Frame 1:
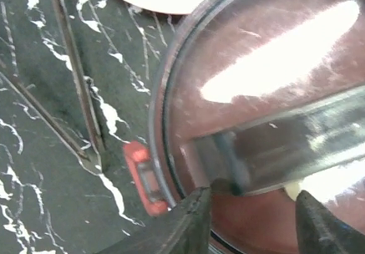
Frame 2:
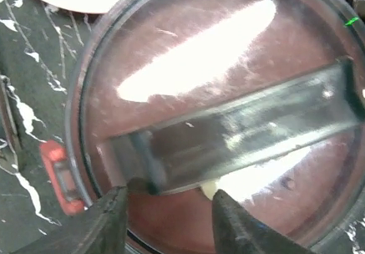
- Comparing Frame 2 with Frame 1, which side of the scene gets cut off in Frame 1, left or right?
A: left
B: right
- B: right
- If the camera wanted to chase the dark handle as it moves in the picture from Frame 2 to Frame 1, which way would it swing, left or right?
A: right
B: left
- A: right
